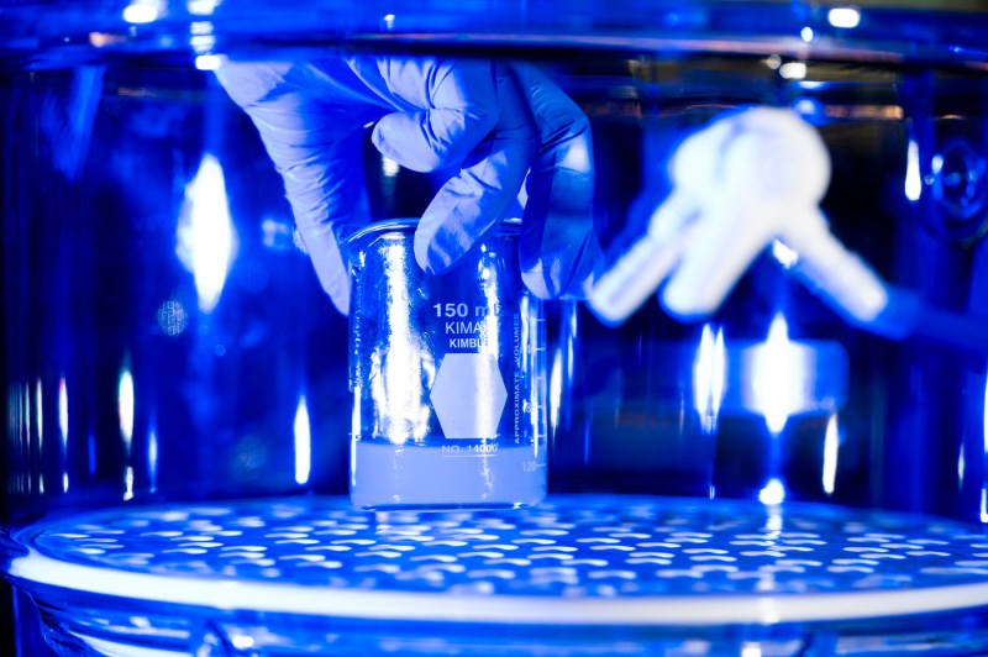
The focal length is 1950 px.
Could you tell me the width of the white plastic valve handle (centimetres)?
6.2
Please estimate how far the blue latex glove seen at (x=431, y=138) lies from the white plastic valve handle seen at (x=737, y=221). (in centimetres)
8.9
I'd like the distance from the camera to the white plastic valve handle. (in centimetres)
48.5
